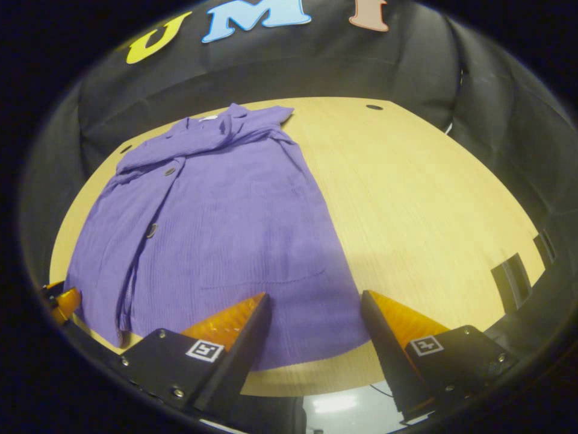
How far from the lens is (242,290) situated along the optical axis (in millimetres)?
145

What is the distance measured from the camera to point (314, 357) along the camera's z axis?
0.105 m

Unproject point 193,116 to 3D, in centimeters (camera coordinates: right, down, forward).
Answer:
(-35.7, -41.0, 54.6)

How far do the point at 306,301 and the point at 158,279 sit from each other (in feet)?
0.479

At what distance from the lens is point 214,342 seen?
0.075m

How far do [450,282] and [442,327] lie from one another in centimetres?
9.3

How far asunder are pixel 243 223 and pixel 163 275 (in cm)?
10.5

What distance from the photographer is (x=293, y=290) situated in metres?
0.142

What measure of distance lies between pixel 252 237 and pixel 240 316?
8.7 centimetres

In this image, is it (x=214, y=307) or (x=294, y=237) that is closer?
(x=214, y=307)

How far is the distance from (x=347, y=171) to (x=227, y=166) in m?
0.168

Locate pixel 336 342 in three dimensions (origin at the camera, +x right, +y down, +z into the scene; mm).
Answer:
(32, 105, 111)

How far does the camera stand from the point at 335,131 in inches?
12.74

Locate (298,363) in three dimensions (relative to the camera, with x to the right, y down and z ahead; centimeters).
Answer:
(0.2, 12.2, 10.3)

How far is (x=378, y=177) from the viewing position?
22.6 cm

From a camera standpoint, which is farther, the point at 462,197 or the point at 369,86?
the point at 369,86

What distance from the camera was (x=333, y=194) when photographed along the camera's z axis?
0.693 feet

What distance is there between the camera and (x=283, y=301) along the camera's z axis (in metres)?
0.137

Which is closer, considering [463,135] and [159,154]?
[159,154]

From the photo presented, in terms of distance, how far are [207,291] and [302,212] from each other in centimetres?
12.5

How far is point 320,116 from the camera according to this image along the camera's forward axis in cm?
38.3

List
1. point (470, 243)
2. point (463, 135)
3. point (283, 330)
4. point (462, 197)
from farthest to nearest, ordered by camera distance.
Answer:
point (463, 135)
point (462, 197)
point (470, 243)
point (283, 330)

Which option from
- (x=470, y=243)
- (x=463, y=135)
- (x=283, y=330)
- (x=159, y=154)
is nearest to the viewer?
(x=283, y=330)
